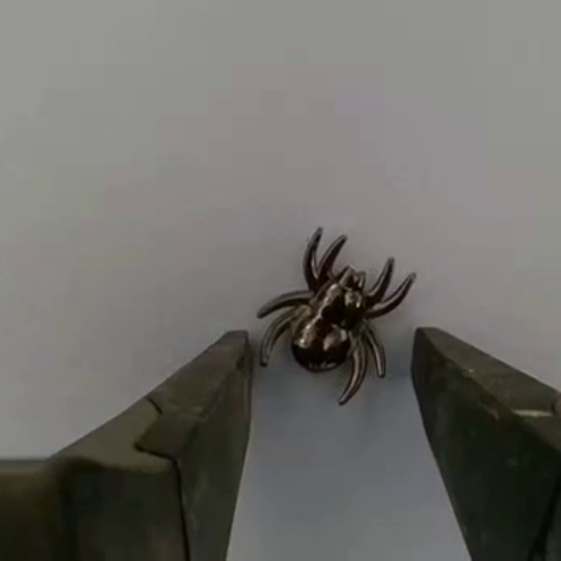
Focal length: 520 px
How far off is the small dark spider at <330, 321> from the hand's fingertips? (Unit: m) 0.012
